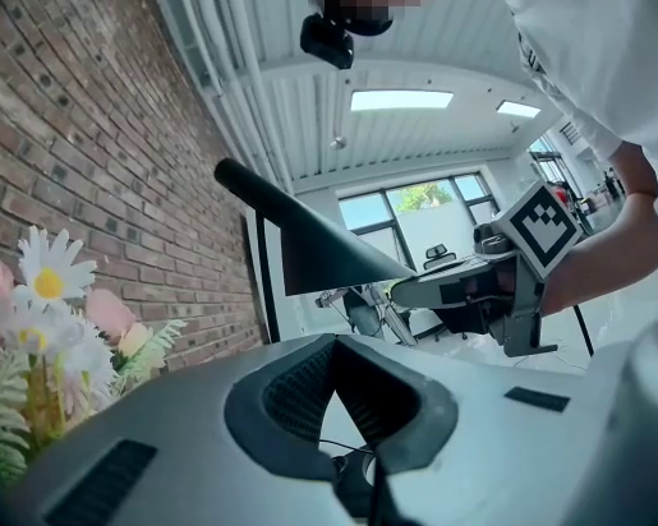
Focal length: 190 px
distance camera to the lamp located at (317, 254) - 0.199m.
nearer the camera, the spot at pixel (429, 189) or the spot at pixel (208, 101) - The spot at pixel (208, 101).
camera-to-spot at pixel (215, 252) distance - 1.033m.
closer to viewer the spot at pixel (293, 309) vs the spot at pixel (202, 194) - The spot at pixel (202, 194).
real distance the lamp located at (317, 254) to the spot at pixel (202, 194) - 1.116m.
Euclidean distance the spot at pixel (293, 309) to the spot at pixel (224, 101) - 1.709m.
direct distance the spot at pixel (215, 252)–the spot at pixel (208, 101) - 1.231m.
